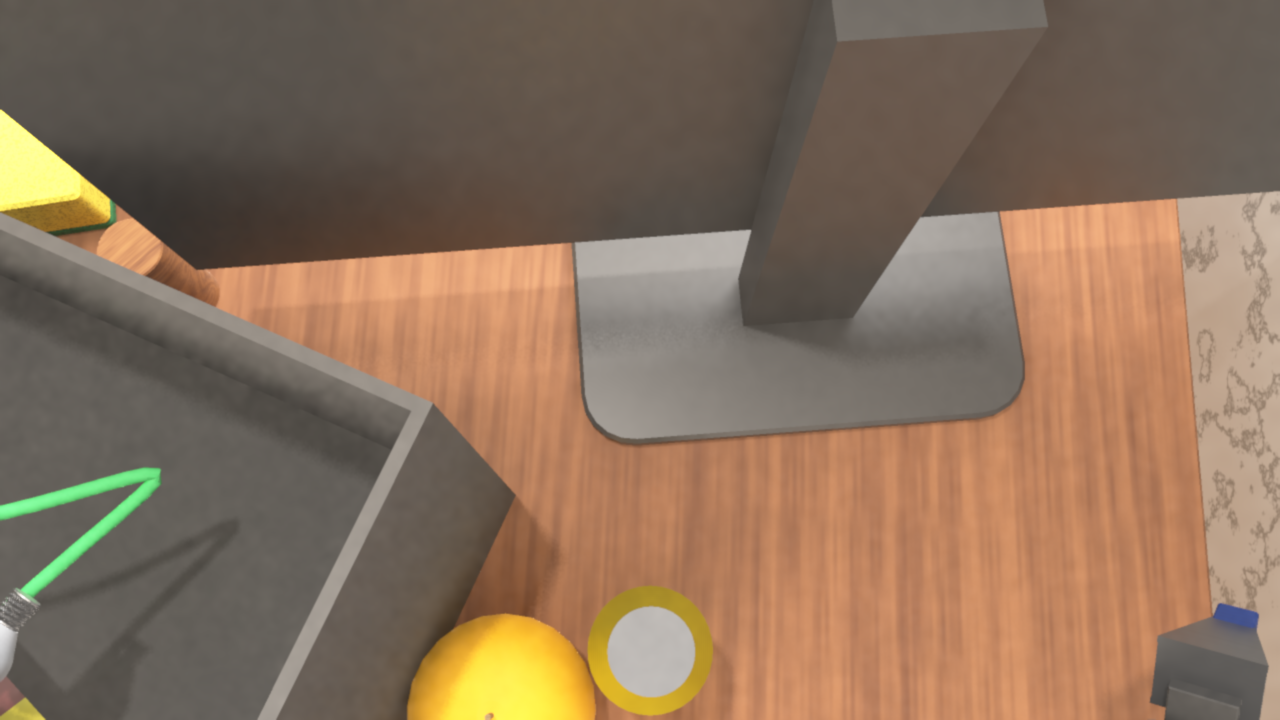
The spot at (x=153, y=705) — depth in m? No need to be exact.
Approximately 0.51 metres.
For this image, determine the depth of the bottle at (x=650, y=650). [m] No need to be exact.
Approximately 0.38 metres.
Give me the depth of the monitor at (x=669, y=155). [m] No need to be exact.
Approximately 0.41 metres.
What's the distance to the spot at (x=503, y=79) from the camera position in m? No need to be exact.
Approximately 0.34 metres.
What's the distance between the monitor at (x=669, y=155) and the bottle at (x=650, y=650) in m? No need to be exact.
Approximately 0.18 metres.
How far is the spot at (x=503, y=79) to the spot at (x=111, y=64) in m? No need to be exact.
Approximately 0.11 metres.
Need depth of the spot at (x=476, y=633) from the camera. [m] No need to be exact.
Approximately 0.46 metres.
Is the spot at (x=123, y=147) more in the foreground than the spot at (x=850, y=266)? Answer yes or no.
Yes.
